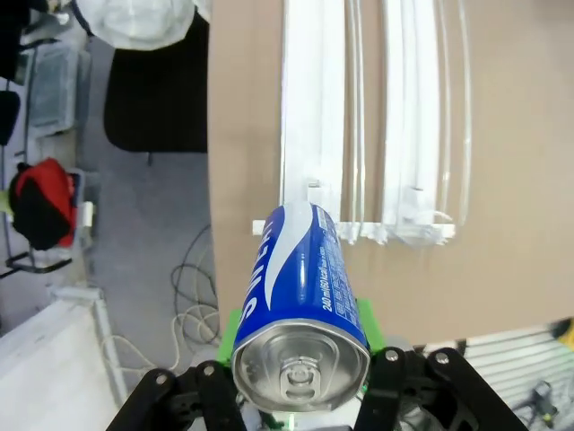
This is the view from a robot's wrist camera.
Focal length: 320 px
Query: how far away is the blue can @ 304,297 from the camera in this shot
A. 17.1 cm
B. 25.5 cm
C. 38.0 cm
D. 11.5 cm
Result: D
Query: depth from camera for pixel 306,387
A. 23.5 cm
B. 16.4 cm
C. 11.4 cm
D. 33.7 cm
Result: C
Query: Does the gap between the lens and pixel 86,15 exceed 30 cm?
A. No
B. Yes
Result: B
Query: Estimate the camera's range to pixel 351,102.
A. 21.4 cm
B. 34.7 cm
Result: B
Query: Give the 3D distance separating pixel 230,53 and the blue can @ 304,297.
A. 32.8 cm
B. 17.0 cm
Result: A
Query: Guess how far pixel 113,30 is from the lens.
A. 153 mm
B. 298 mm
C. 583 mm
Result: C
